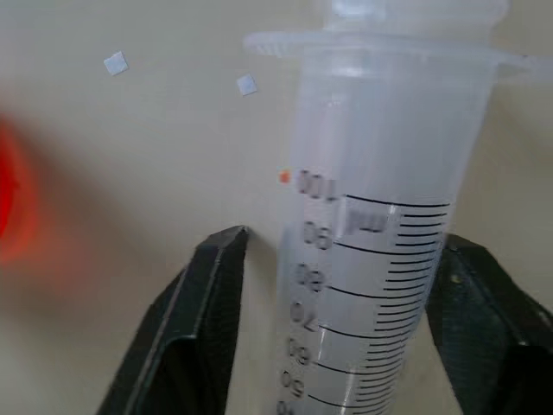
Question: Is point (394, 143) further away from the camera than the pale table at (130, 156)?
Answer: no

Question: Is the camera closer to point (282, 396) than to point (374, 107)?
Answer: no

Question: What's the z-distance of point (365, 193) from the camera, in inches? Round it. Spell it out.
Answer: three inches

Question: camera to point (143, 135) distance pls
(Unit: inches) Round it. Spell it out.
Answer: four inches

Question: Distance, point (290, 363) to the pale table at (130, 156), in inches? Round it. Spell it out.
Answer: three inches

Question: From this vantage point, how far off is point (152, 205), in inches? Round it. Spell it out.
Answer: four inches

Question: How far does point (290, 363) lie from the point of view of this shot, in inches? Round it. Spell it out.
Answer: three inches

